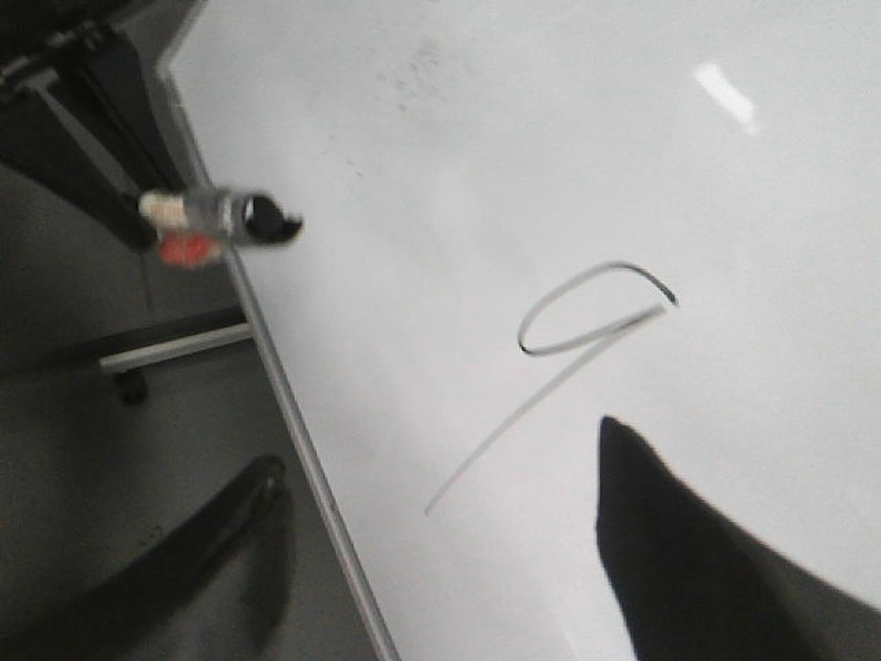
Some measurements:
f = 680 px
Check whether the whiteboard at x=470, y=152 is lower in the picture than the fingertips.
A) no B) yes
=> A
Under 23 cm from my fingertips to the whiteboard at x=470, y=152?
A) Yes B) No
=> B
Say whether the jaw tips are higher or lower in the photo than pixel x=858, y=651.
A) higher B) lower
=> A
